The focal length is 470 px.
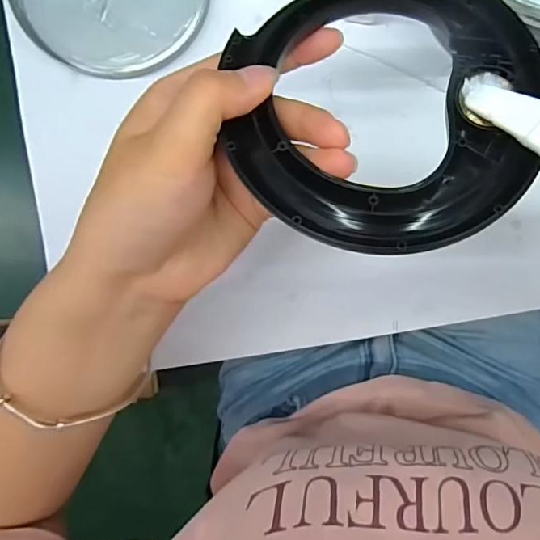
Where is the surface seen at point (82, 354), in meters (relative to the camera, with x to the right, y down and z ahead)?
(-0.075, 0.034, 0.232)

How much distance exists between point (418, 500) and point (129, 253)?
174 mm

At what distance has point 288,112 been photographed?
185 mm

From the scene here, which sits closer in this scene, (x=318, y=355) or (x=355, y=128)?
(x=355, y=128)

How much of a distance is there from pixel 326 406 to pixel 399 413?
0.062 metres

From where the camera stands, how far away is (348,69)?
31.8 centimetres

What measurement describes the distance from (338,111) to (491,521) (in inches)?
10.17

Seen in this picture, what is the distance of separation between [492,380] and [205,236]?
1.177 feet

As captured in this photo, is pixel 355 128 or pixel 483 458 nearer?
pixel 483 458

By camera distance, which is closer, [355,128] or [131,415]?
[355,128]

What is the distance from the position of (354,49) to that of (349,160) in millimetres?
188

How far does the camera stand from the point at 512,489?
0.718 ft

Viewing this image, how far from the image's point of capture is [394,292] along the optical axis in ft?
1.086

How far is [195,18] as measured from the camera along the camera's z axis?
0.331m

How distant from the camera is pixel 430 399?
0.383 metres

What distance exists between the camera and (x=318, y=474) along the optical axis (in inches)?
9.58

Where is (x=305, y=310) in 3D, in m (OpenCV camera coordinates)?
(0.031, 0.027, 0.340)

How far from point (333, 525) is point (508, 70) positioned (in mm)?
213

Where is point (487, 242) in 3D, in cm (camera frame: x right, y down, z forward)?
(15.9, -2.0, 31.4)

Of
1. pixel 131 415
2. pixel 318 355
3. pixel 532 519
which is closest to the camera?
pixel 532 519

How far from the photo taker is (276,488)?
0.796 ft

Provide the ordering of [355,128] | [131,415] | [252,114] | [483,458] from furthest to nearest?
[131,415] > [355,128] > [483,458] > [252,114]

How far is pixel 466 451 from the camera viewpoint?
0.821ft
